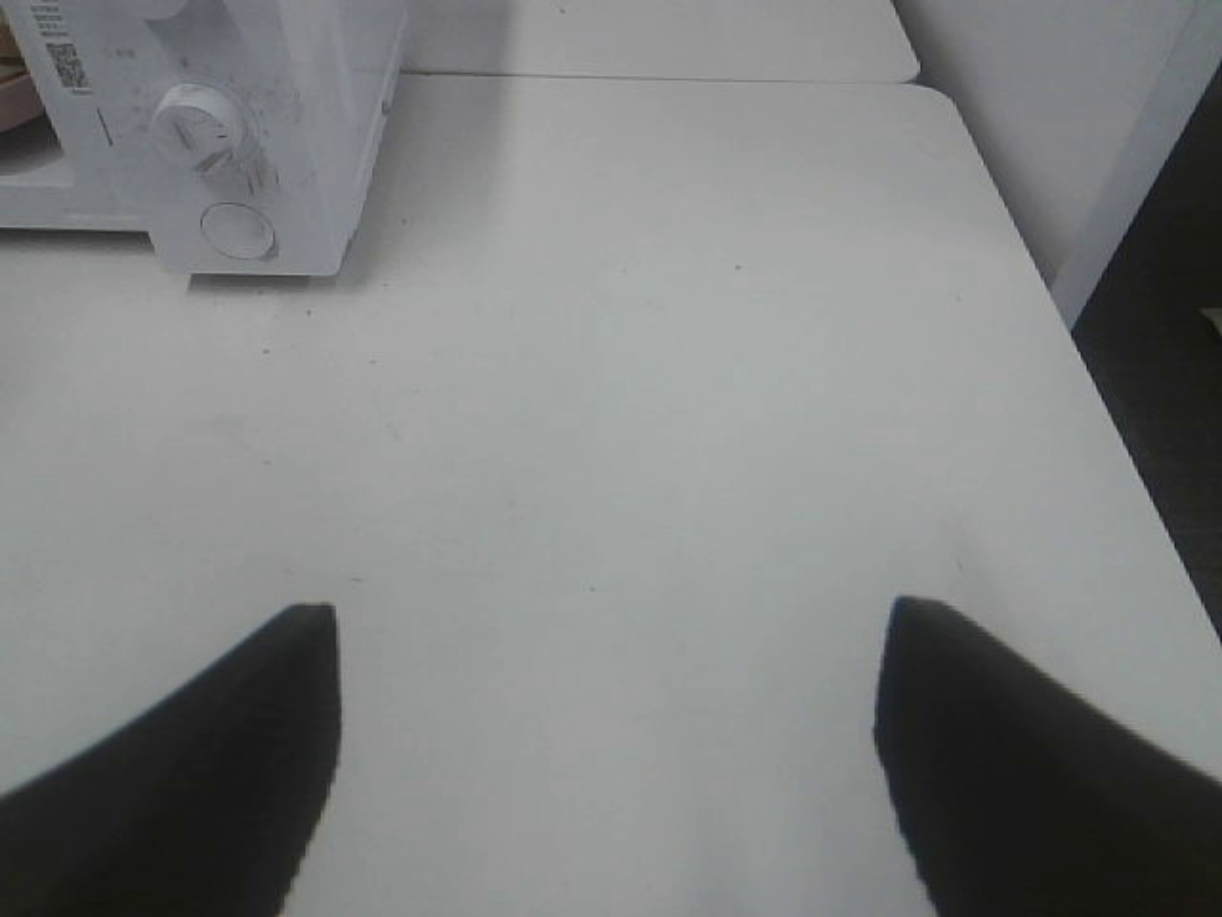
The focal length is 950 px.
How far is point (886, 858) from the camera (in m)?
0.333
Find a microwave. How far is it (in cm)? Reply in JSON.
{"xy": [205, 125], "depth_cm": 42.8}
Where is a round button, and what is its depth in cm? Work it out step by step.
Location: (239, 230)
Edges: (203, 231), (272, 231)
Apparent size = 272 − 203 = 69 px
True size ≈ 3.4 cm
Depth = focal length × true size ÷ apparent size = 950 × 3.4 ÷ 69 = 46.8 cm
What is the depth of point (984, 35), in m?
0.669
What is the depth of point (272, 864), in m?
0.098
